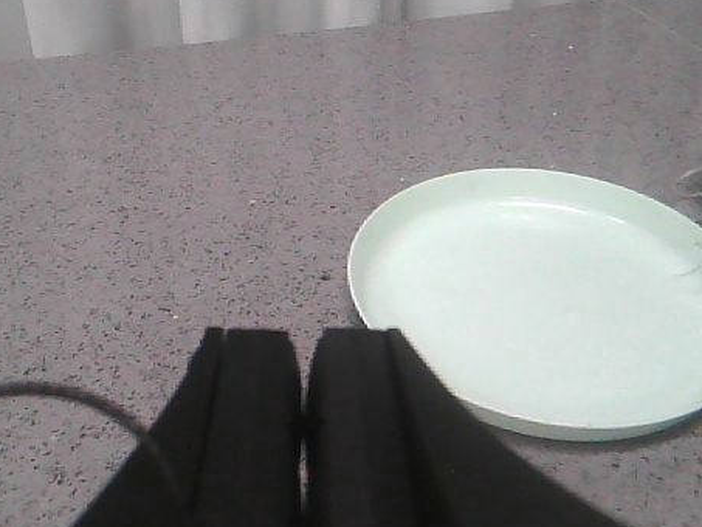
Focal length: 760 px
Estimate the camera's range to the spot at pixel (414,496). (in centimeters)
Depth: 8.5 cm.
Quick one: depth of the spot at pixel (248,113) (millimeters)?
Looks like 550 mm.
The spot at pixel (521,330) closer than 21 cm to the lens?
no
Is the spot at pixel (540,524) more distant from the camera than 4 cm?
yes
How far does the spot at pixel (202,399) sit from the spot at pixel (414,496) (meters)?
My estimate is 0.028 m.
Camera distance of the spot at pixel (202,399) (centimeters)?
Close to 9.5 cm.
